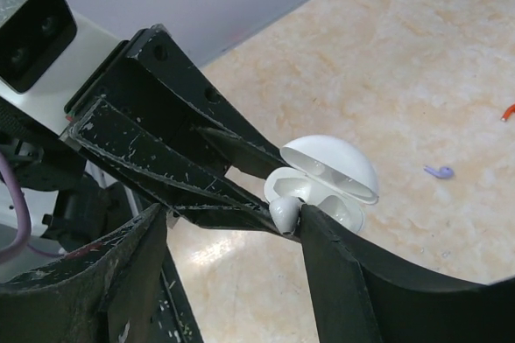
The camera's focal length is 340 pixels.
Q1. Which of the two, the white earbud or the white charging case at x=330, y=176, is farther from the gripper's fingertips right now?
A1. the white charging case

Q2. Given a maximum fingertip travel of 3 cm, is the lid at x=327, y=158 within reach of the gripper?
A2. nope

